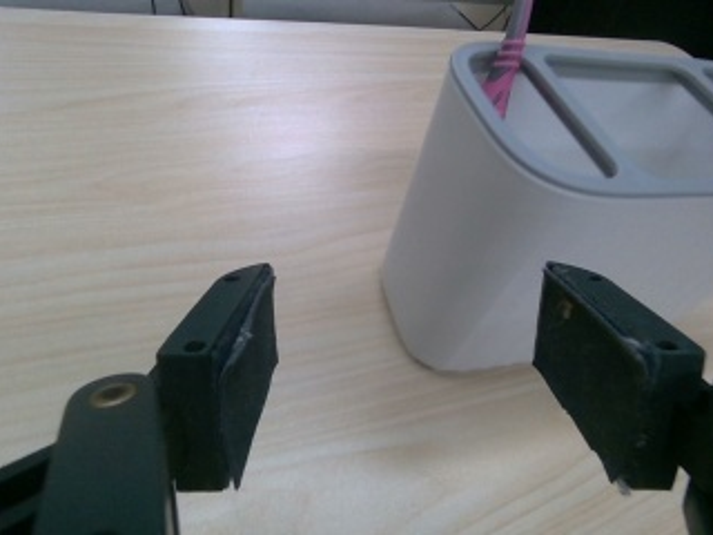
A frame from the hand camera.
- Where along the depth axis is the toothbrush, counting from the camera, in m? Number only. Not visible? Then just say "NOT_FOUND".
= 0.161
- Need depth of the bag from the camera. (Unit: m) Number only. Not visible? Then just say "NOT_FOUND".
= NOT_FOUND
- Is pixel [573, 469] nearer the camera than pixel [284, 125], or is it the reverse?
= pixel [573, 469]
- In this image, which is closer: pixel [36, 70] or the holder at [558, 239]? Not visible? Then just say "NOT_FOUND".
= holder at [558, 239]
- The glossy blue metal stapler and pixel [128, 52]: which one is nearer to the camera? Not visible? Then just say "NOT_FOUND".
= NOT_FOUND
